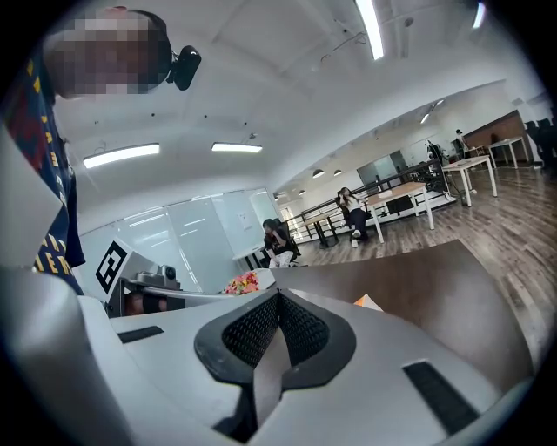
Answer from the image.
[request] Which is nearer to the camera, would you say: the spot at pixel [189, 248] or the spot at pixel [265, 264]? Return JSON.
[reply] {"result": "spot at pixel [189, 248]"}
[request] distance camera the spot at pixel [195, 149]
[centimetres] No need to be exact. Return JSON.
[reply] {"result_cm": 262}
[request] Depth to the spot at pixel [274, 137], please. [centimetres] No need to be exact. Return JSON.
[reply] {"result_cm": 349}
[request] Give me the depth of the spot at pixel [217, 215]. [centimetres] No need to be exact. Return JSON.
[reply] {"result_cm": 299}
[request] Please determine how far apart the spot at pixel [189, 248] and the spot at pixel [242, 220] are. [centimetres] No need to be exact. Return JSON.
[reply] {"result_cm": 148}
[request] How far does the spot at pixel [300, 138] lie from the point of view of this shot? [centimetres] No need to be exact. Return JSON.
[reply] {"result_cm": 321}
